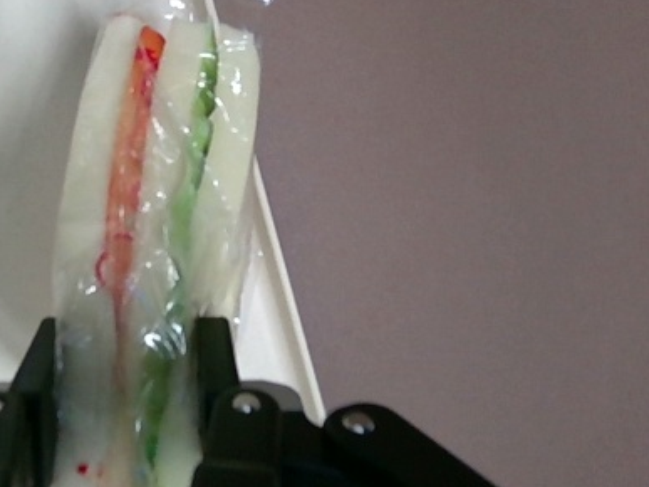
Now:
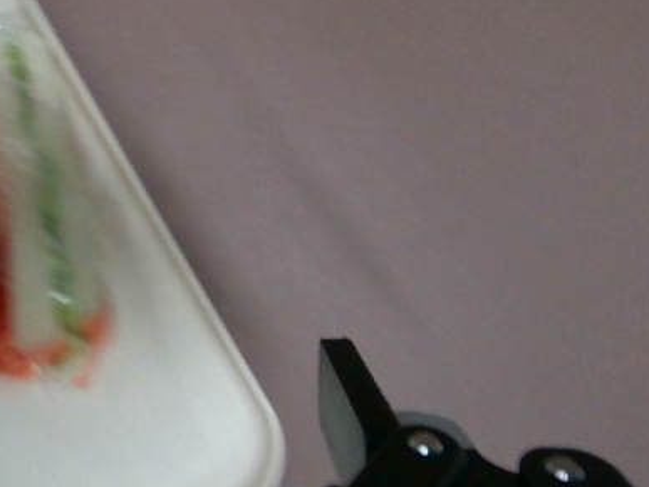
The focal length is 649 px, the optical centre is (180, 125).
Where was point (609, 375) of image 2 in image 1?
[612, 486]
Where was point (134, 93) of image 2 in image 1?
[283, 131]
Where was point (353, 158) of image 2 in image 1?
[462, 246]
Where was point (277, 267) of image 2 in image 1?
[370, 338]
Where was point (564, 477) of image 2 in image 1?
on the gripper
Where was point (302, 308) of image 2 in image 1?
[382, 381]
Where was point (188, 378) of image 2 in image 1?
hidden
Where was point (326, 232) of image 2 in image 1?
[421, 312]
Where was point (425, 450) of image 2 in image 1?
on the gripper
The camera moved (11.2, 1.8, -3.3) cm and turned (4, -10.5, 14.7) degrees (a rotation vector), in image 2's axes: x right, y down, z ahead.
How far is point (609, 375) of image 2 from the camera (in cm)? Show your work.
In image 1: (612, 486)
Lens distortion: too large to triangulate
Depth by eye ≈ 29.1 cm
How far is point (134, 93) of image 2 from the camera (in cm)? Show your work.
In image 1: (283, 131)
Lens distortion: small
Without the rotation = (283, 131) rotated by (-4, 10.5, -14.7) degrees = (413, 134)
Parallax in x = 413 − 134 = 279 px
Pixels from centre = 413 − 180 = 233 px
Depth = (focal length × move right − pixels from centre × move ahead) ÷ parallax = (649 × 11.2 − 233 × (-3.3)) ÷ 279 = (7268.8 − (-768.9)) ÷ 279 = 8037.7 ÷ 279 = 28.8 cm
